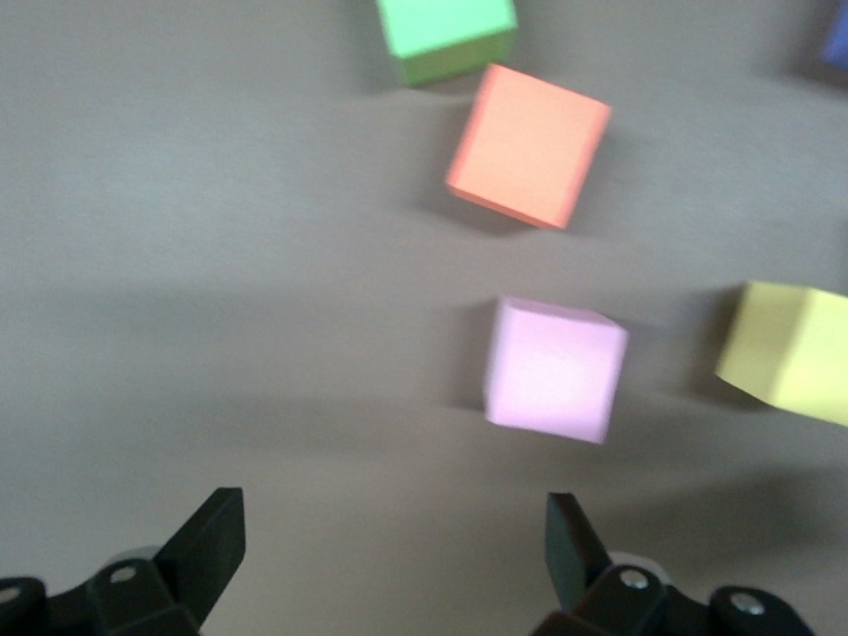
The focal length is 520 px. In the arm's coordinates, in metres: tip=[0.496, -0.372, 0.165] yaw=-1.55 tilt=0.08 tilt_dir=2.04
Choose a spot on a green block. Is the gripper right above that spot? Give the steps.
Green block: at (437, 39)
Spot straight below the gripper: (430, 386)
Offset right in the image ≈ 0.012 m
Offset up in the image ≈ 0.190 m
Image right, in the arm's axes = (cos(yaw), sin(yaw)) = (cos(-1.55), sin(-1.55)) = (0.021, -1.000)
Image up, in the arm's axes = (-sin(yaw), cos(yaw)) = (1.000, 0.021)
Move = offset right · image right + offset up · image up = 0.012 · (0.021, -1.000) + 0.190 · (1.000, 0.021) = (0.190, -0.008) m
New position = tip + move = (0.496, -0.372) + (0.190, -0.008) = (0.686, -0.380) m
Distance to move = √(0.190² + (-0.008)²) = 0.190 m
Lined up (within 0.02 m)? 0.190 ≥ 0.02, so no
